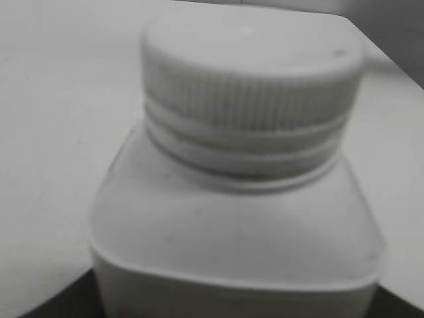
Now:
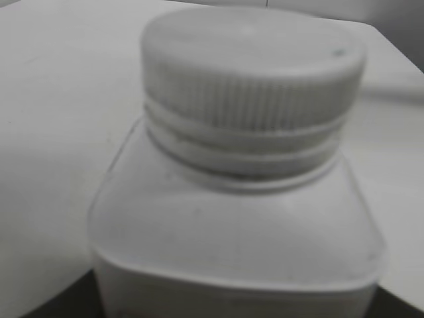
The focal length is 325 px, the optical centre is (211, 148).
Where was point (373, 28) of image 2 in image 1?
[348, 20]
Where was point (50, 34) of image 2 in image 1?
[18, 35]
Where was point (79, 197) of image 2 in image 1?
[48, 200]
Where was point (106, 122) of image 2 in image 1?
[77, 123]
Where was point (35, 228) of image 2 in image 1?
[1, 235]
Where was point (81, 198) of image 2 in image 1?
[49, 201]
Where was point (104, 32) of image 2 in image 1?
[75, 31]
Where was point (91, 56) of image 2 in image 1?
[61, 56]
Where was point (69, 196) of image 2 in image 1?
[37, 200]
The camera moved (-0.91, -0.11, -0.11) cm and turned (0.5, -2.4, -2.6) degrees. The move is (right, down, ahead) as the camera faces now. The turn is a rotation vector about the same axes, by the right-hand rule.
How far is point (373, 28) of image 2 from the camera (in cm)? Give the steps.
In image 1: (348, 20)
Lens distortion: small
With the camera's turn undone = (348, 20) rotated by (-0.5, 2.4, 2.6) degrees = (370, 28)
Disparity in x = 370 - 373 = -3 px, too small to triangulate
Depth ≈ 57.2 cm
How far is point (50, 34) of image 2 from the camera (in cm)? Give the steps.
In image 1: (18, 35)
Lens distortion: small
With the camera's turn undone = (18, 35) rotated by (-0.5, 2.4, 2.6) degrees = (42, 33)
Disparity in x = 42 - 50 = -8 px, too small to triangulate
Depth ≈ 40.4 cm
